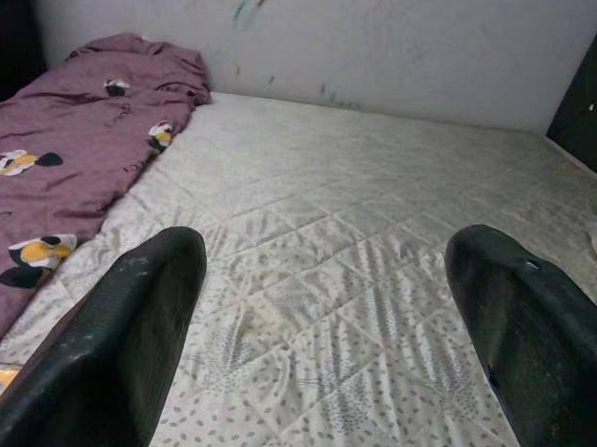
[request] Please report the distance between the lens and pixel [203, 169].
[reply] Pixel [203, 169] sits about 89.3 centimeters away.
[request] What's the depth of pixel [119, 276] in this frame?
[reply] It's 7.1 centimeters away.
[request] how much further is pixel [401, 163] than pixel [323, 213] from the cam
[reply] The gap is 24.8 centimeters.
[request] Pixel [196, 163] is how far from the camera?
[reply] I'd estimate 91.4 centimeters.
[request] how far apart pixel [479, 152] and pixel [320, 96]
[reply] Looks like 56.1 centimeters.
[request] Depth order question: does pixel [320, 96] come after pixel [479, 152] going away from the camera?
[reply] Yes.
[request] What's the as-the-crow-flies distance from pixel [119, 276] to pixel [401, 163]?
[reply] Around 104.0 centimeters.
